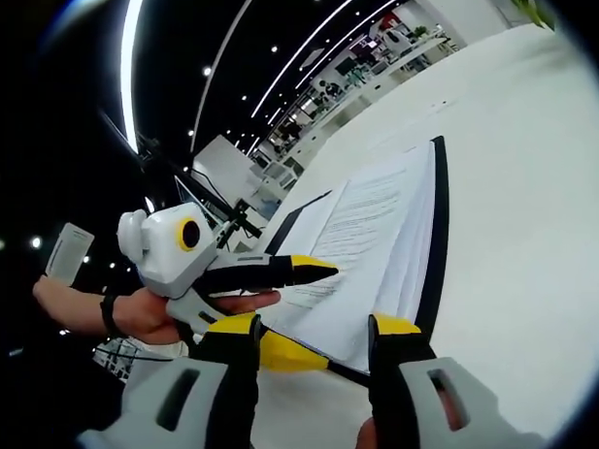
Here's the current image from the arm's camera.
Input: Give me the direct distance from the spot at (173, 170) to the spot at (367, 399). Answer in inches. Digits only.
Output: 33.0
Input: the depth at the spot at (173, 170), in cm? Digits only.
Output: 65.8
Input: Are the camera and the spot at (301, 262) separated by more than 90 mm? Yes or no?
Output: yes
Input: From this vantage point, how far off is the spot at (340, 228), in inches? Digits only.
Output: 11.6
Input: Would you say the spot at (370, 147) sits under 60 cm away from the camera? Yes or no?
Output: yes
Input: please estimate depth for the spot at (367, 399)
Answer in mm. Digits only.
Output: 103
